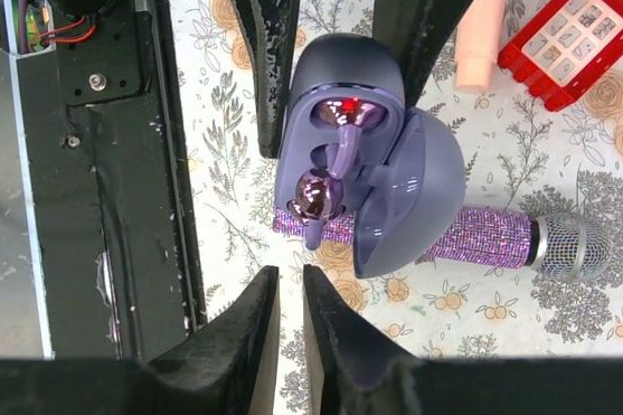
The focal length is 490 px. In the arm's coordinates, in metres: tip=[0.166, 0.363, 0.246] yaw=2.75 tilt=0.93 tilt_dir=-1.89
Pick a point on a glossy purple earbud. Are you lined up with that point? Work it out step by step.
Glossy purple earbud: at (314, 190)
Spot straight below the gripper: (323, 254)
Error right in the picture ≈ 0.010 m
Error up in the picture ≈ 0.024 m
Picture right, in the arm's axes = (cos(yaw), sin(yaw)) = (cos(2.75), sin(2.75)) = (-0.924, 0.382)
Picture up, in the arm's axes = (-sin(yaw), cos(yaw)) = (-0.382, -0.924)
Move = error right × picture right + error up × picture up = 0.010 × (-0.924, 0.382) + 0.024 × (-0.382, -0.924) = (-0.018, -0.018) m
Target = tip + move = (0.166, 0.363) + (-0.018, -0.018) = (0.148, 0.345) m
Length of the move = √((-0.018)² + (-0.018)²) = 0.025 m
Lined up (within 0.02 m)? 0.025 ≥ 0.02, so no
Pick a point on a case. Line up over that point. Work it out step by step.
Case: at (341, 88)
Spot straight below the gripper: (323, 254)
Error right in the picture ≈ 0.017 m
Error up in the picture ≈ 0.044 m
Picture right, in the arm's axes = (cos(yaw), sin(yaw)) = (cos(2.75), sin(2.75)) = (-0.924, 0.382)
Picture up, in the arm's axes = (-sin(yaw), cos(yaw)) = (-0.382, -0.924)
Move = error right × picture right + error up × picture up = 0.017 × (-0.924, 0.382) + 0.044 × (-0.382, -0.924) = (-0.033, -0.034) m
Target = tip + move = (0.166, 0.363) + (-0.033, -0.034) = (0.133, 0.329) m
Length of the move = √((-0.033)² + (-0.034)²) = 0.047 m
Lined up before the move (within 0.02 m)? 0.047 ≥ 0.02, so no
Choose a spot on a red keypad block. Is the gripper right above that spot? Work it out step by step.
Red keypad block: at (586, 27)
Spot straight below the gripper: (323, 254)
Error right in the picture ≈ 0.205 m
Error up in the picture ≈ 0.174 m
Picture right, in the arm's axes = (cos(yaw), sin(yaw)) = (cos(2.75), sin(2.75)) = (-0.924, 0.382)
Picture up, in the arm's axes = (-sin(yaw), cos(yaw)) = (-0.382, -0.924)
Move = error right × picture right + error up × picture up = 0.205 × (-0.924, 0.382) + 0.174 × (-0.382, -0.924) = (-0.256, -0.082) m
Target = tip + move = (0.166, 0.363) + (-0.256, -0.082) = (-0.090, 0.281) m
Length of the move = √((-0.256)² + (-0.082)²) = 0.269 m
Lined up (within 0.02 m)? 0.269 ≥ 0.02, so no
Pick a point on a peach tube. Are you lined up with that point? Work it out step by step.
Peach tube: at (482, 31)
Spot straight below the gripper: (323, 254)
Error right in the picture ≈ 0.119 m
Error up in the picture ≈ 0.163 m
Picture right, in the arm's axes = (cos(yaw), sin(yaw)) = (cos(2.75), sin(2.75)) = (-0.924, 0.382)
Picture up, in the arm's axes = (-sin(yaw), cos(yaw)) = (-0.382, -0.924)
Move = error right × picture right + error up × picture up = 0.119 × (-0.924, 0.382) + 0.163 × (-0.382, -0.924) = (-0.172, -0.105) m
Target = tip + move = (0.166, 0.363) + (-0.172, -0.105) = (-0.006, 0.258) m
Length of the move = √((-0.172)² + (-0.105)²) = 0.202 m
Lined up (within 0.02 m)? 0.202 ≥ 0.02, so no
